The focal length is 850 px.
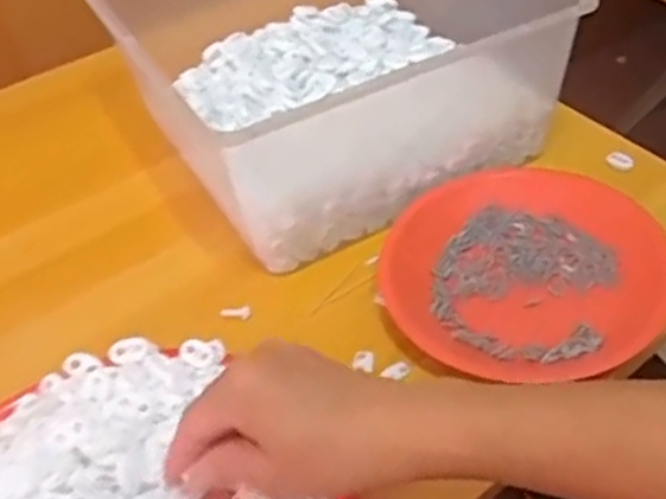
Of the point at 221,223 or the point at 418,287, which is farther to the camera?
the point at 221,223

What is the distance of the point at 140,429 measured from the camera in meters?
0.499

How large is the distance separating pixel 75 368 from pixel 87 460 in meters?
0.068

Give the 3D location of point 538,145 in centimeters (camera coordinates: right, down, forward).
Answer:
(16.4, -8.3, 65.7)

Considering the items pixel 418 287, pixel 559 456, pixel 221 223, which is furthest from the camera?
pixel 221 223

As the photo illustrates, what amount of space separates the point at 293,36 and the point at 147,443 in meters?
0.392

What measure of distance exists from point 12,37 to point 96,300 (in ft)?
1.576

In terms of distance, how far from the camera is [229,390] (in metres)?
0.415

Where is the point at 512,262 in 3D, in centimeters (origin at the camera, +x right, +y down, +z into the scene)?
(12.6, 0.9, 58.5)

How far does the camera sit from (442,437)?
0.387m

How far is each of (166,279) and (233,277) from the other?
0.157 ft

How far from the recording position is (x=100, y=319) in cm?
61.7

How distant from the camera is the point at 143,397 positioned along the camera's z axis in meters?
0.506

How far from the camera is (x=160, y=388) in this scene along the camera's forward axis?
0.510 meters

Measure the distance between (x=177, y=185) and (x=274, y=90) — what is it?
10.7 cm

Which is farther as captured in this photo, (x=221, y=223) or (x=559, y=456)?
(x=221, y=223)

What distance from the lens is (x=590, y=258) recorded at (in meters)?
0.581

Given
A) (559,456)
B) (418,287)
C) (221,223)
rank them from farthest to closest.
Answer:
1. (221,223)
2. (418,287)
3. (559,456)

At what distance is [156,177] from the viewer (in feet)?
2.283

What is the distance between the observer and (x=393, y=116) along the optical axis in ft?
2.129

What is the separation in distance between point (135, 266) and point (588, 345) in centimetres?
32.5

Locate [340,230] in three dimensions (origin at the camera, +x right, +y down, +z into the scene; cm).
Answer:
(0.8, -1.5, 62.2)

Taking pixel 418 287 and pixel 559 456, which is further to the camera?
pixel 418 287
